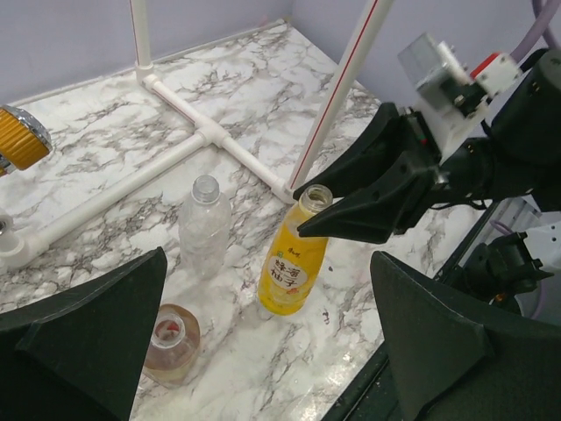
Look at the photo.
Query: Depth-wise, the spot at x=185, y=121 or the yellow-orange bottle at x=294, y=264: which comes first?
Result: The yellow-orange bottle at x=294, y=264.
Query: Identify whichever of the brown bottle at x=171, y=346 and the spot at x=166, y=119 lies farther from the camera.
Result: The spot at x=166, y=119.
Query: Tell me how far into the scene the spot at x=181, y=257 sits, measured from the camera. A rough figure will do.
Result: About 482 mm.
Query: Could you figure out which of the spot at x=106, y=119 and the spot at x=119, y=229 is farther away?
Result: The spot at x=106, y=119.
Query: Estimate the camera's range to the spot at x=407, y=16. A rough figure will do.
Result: About 770 mm.
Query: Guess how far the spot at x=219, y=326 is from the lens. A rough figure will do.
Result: About 493 mm.
